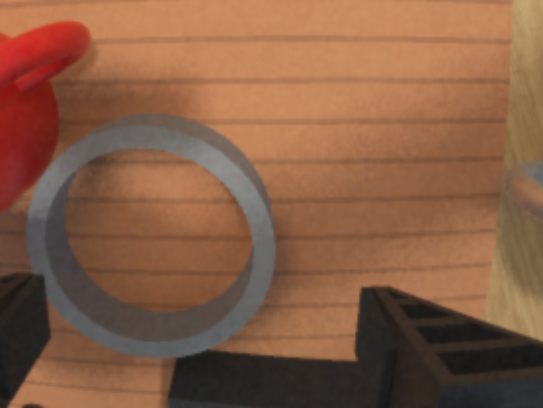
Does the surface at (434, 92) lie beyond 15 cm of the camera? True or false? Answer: true
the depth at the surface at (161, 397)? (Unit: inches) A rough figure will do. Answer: 10 in
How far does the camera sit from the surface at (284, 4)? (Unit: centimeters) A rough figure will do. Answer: 20 cm
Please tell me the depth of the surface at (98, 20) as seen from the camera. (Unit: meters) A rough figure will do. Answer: 0.20 m
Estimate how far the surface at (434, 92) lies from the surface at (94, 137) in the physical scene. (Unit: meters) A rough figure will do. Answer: 0.12 m
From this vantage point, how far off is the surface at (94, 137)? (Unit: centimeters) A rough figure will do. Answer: 19 cm
